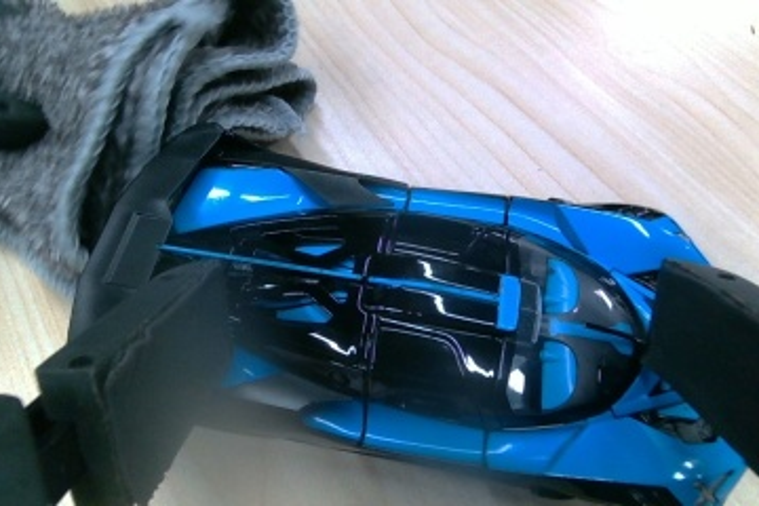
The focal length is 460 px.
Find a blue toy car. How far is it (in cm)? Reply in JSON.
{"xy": [439, 310], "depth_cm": 9.0}
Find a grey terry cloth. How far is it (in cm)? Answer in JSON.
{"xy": [133, 72], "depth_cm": 11.5}
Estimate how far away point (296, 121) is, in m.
0.148
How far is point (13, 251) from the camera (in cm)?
13.7
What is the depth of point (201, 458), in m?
0.111
